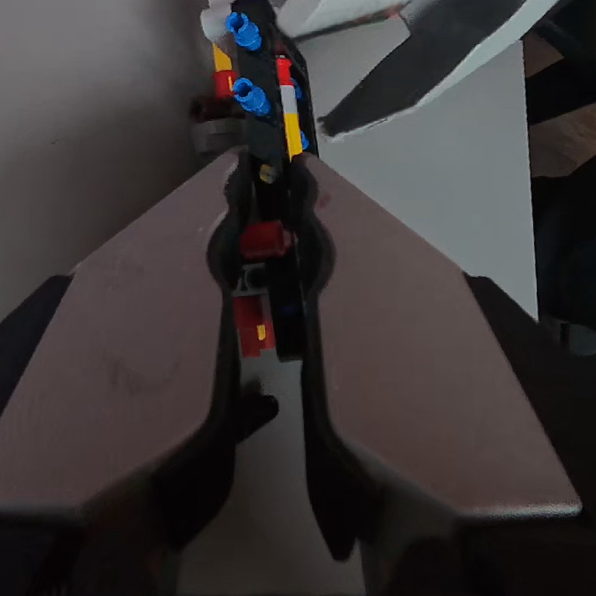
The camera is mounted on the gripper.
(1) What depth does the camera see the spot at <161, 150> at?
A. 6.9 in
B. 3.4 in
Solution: A.
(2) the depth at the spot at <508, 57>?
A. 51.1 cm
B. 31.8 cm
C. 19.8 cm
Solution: B.
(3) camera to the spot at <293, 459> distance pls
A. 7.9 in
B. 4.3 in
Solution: A.
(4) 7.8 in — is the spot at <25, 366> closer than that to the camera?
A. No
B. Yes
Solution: B.
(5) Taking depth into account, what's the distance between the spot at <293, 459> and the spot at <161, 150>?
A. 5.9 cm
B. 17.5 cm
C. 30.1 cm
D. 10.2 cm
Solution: D.
